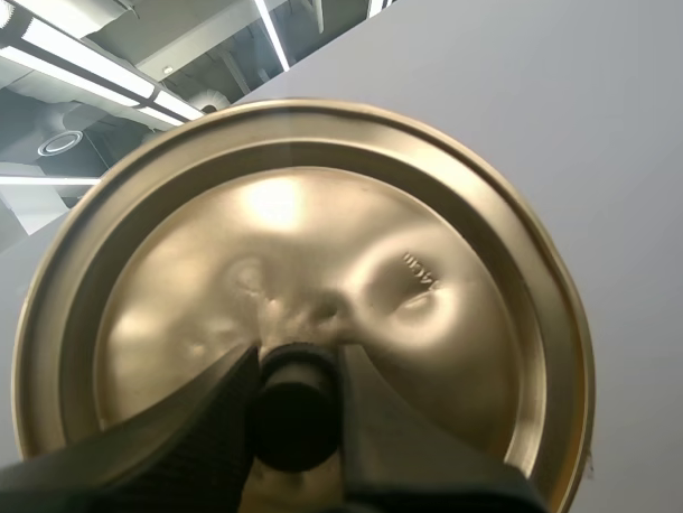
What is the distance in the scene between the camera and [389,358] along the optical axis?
0.138 meters

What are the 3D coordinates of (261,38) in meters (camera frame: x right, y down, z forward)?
(-0.368, -1.000, 1.980)

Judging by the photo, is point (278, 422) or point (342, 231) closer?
point (278, 422)

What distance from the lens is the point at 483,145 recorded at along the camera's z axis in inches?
14.88

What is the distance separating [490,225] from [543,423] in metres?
0.065

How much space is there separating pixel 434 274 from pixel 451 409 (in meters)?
0.043

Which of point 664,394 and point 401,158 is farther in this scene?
point 664,394

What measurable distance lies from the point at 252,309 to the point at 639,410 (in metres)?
0.416

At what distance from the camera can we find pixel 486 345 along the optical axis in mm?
139

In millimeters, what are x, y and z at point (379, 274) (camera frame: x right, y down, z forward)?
(12, 6, 138)

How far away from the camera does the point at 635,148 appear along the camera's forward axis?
36.9 centimetres

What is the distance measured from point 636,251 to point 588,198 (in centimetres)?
6.2

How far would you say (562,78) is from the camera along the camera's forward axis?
0.377 metres

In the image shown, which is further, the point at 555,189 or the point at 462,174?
the point at 555,189

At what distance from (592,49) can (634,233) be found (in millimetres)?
165

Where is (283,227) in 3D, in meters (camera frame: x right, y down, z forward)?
(-0.018, -0.009, 0.139)

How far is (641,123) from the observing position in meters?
0.369

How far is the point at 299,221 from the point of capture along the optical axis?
140mm

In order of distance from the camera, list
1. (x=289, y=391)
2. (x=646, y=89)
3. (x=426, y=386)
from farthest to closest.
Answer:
1. (x=646, y=89)
2. (x=426, y=386)
3. (x=289, y=391)

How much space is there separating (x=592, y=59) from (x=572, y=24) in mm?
37

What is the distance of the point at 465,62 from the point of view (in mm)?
384

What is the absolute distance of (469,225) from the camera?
13.8 centimetres

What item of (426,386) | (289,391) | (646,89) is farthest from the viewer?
(646,89)
